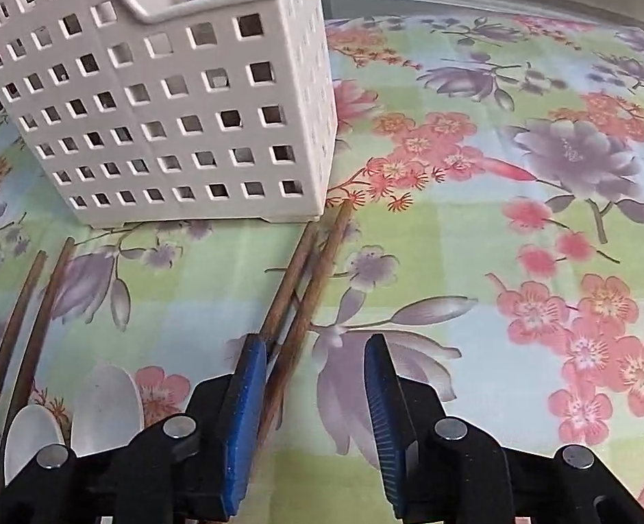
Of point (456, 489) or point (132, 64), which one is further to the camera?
point (132, 64)

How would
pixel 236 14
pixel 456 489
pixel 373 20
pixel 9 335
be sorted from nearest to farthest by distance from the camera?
pixel 456 489, pixel 236 14, pixel 9 335, pixel 373 20

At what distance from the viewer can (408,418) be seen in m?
0.085

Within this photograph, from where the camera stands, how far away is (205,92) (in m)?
0.141

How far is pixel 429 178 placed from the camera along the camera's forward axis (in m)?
0.203

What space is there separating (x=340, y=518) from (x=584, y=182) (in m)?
0.191

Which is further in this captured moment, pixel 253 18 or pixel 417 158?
pixel 417 158

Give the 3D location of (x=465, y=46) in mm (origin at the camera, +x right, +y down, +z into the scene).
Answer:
(118, -175, 300)

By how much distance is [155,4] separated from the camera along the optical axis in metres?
0.152

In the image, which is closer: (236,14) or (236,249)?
(236,14)

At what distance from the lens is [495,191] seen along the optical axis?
0.627ft

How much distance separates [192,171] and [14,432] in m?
0.133

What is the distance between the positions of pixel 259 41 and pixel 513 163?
145 mm

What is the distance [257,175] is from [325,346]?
2.91 inches

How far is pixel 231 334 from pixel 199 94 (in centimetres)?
9.2

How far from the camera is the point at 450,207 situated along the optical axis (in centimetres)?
18.8

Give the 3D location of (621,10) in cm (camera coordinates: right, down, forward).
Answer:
(39.1, -31.8, 37.0)

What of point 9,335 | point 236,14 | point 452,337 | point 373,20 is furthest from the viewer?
point 373,20

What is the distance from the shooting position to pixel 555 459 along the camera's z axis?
6.8 cm

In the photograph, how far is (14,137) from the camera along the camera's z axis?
0.344 metres

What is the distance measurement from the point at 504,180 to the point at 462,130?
0.048 m

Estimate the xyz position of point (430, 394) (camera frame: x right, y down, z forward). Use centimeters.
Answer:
(2.5, 3.1, 9.3)

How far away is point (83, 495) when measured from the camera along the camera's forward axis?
6.4 centimetres
